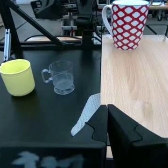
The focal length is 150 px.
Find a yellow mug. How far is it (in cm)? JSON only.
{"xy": [17, 77], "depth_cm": 42.1}
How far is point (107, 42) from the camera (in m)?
0.422
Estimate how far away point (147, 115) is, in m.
0.211
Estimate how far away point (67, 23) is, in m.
2.171
